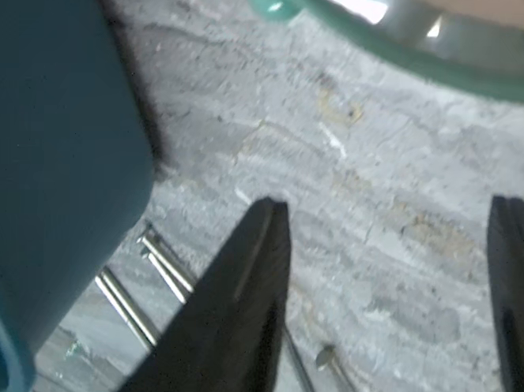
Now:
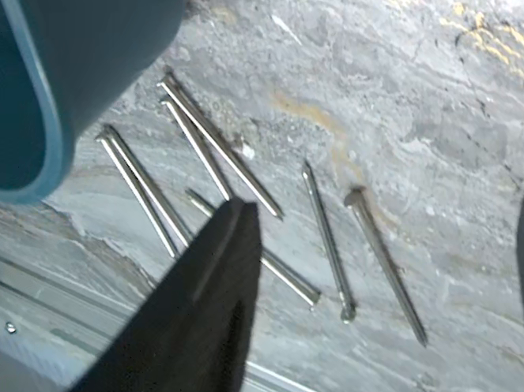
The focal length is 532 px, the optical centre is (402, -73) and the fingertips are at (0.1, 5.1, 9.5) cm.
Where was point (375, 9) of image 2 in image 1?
[325, 196]
